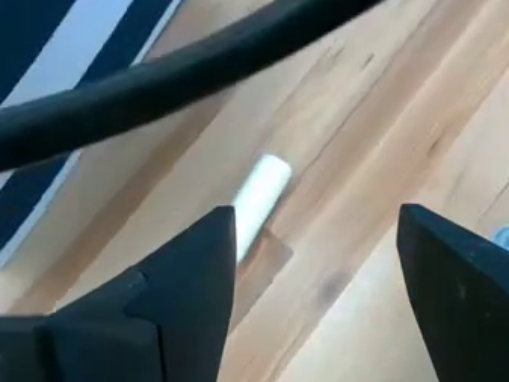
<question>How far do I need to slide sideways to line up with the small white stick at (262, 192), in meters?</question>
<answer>That's 0.022m left.</answer>
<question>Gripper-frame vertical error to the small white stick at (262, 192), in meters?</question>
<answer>Go 0.105m down.</answer>
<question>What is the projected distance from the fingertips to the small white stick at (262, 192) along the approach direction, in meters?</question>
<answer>Approximately 0.234m.</answer>
